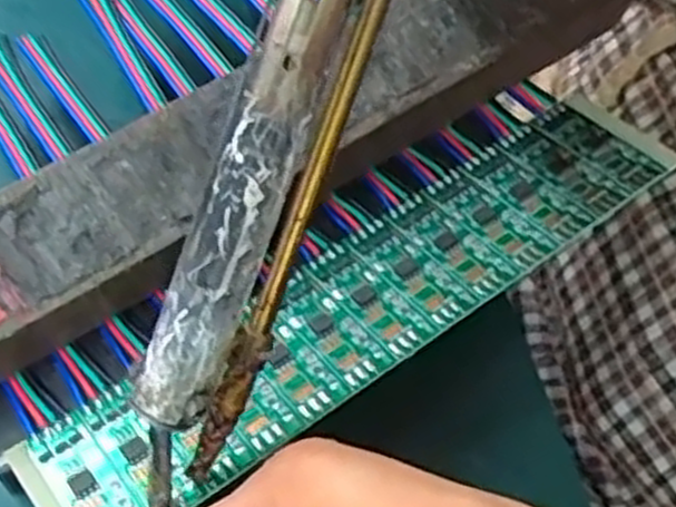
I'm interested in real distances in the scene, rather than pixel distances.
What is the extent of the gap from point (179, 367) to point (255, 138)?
0.040m

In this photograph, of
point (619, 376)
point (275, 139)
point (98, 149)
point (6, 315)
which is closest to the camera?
point (275, 139)

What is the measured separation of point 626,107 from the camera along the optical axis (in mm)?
288

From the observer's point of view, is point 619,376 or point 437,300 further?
point 619,376

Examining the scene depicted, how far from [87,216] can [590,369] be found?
16.4 cm

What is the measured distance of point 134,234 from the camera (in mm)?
180

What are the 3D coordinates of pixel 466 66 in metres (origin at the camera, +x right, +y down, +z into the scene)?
(0.029, -0.043, 0.215)

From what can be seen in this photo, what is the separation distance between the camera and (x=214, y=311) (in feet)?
0.473

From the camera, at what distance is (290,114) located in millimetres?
138

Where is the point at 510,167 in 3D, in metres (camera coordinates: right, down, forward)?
(0.041, -0.021, 0.225)

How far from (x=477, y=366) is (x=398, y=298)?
1.14 inches

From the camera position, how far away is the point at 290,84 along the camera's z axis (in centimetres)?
13.7

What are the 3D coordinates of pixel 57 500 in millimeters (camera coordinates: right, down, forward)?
(-54, 48, 168)

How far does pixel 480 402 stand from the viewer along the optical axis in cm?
21.3

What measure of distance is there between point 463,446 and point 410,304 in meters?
0.037

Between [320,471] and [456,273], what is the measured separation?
0.073 meters

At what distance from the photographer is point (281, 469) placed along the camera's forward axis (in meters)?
0.149

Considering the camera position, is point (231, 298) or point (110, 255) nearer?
point (231, 298)

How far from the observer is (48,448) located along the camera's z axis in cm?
17.4

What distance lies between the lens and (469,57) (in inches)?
8.45

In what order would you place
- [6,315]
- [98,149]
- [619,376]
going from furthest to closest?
[619,376]
[98,149]
[6,315]

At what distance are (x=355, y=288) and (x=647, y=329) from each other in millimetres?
99

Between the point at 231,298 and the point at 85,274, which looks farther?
the point at 85,274
